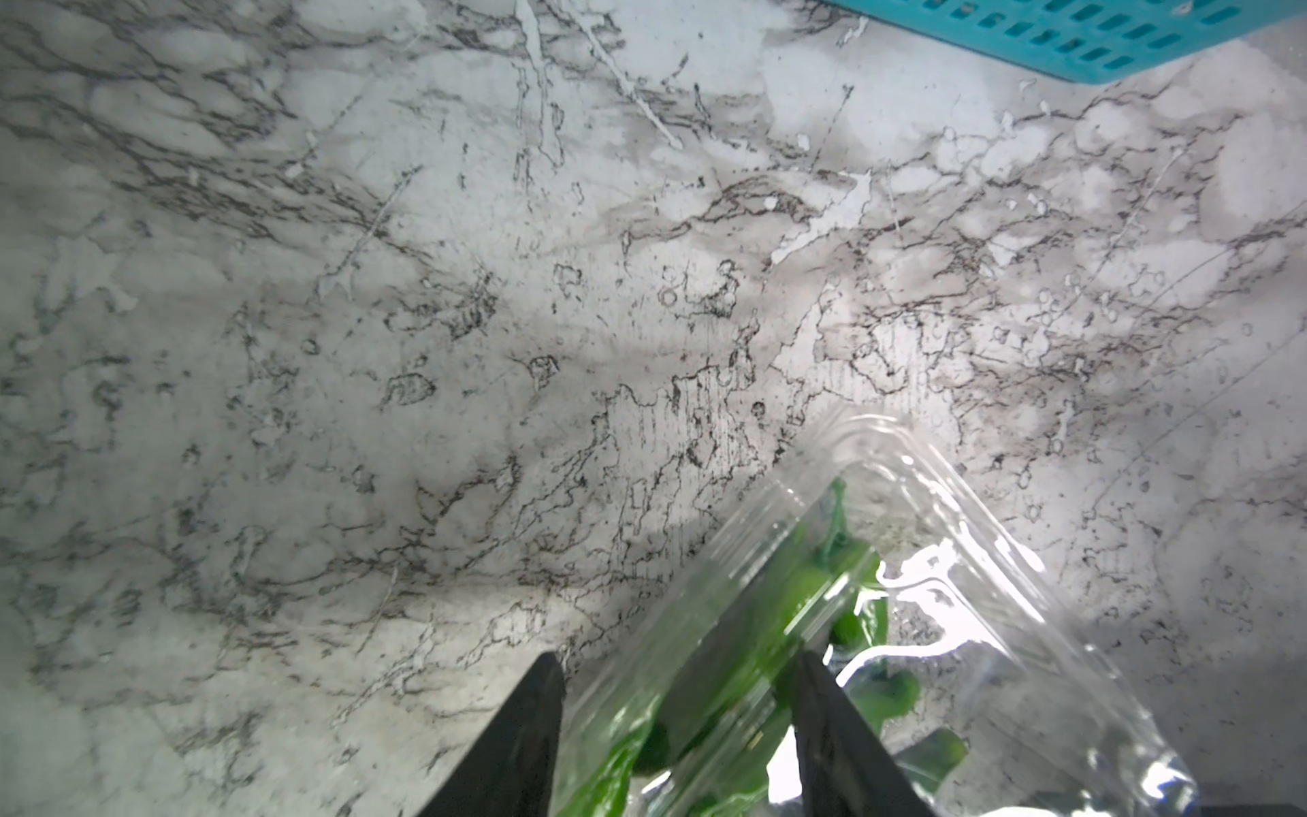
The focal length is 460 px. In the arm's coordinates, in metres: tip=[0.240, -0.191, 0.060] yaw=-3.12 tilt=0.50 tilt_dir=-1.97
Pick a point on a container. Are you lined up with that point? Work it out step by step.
Container: at (882, 557)
Going straight down, the gripper lands at: (630, 580)
Offset right in the image ≈ 0.090 m
Offset up in the image ≈ 0.001 m
Image right, in the arm's axes = (cos(yaw), sin(yaw)) = (cos(-3.12), sin(-3.12)) = (-1.000, -0.022)
Image up, in the arm's axes = (-sin(yaw), cos(yaw)) = (0.022, -1.000)
Move = offset right × image right + offset up × image up = 0.090 × (-1.000, -0.022) + 0.001 × (0.022, -1.000) = (-0.090, -0.003) m
Target = tip + move = (0.240, -0.191) + (-0.090, -0.003) = (0.150, -0.194) m
Distance to move = √((-0.090)² + (-0.003)²) = 0.090 m
Lined up (within 0.02 m)? 0.090 ≥ 0.02, so no
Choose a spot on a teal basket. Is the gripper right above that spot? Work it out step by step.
Teal basket: at (1082, 41)
Going straight down, the gripper lands at: (630, 580)
Offset right in the image ≈ 0.148 m
Offset up in the image ≈ 0.165 m
Image right, in the arm's axes = (cos(yaw), sin(yaw)) = (cos(-3.12), sin(-3.12)) = (-1.000, -0.022)
Image up, in the arm's axes = (-sin(yaw), cos(yaw)) = (0.022, -1.000)
Move = offset right × image right + offset up × image up = 0.148 × (-1.000, -0.022) + 0.165 × (0.022, -1.000) = (-0.144, -0.168) m
Target = tip + move = (0.240, -0.191) + (-0.144, -0.168) = (0.096, -0.359) m
Distance to move = √((-0.144)² + (-0.168)²) = 0.221 m
Lined up (within 0.02 m)? 0.221 ≥ 0.02, so no
